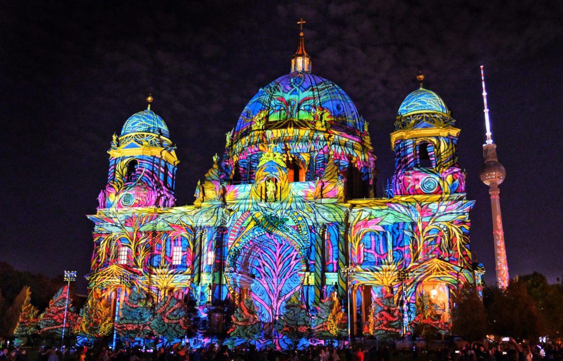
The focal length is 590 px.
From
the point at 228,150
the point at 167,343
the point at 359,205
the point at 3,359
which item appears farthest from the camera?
the point at 228,150

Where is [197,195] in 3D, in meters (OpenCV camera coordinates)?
(-9.69, 1.73, 67.81)

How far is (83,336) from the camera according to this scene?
56.2 metres

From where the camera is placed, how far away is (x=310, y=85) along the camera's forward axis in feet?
261

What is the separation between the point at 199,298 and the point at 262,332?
30.3ft

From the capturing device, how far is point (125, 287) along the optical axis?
64.1m

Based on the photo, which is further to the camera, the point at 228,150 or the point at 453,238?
the point at 228,150

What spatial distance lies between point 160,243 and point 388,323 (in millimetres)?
28627

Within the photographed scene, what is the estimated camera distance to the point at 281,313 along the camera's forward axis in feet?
217

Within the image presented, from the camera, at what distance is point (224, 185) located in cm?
6762

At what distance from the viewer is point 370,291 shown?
61.3m

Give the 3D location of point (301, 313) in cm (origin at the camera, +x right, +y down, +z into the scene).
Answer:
(175, 1165, 5172)

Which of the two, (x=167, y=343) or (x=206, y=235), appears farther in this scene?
(x=206, y=235)

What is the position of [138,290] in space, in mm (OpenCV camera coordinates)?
(-15357, 11740, 63250)

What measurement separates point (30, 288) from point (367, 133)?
4981 cm

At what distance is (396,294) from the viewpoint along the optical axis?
195 ft

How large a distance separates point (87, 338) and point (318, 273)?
23.3m

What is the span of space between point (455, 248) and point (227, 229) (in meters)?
24.0

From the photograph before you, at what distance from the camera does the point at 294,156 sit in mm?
72125

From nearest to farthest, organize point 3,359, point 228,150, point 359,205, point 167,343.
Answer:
point 3,359 → point 167,343 → point 359,205 → point 228,150

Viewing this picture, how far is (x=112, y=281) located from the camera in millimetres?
63938

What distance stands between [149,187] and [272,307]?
20.0m

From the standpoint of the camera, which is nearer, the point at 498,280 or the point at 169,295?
the point at 169,295
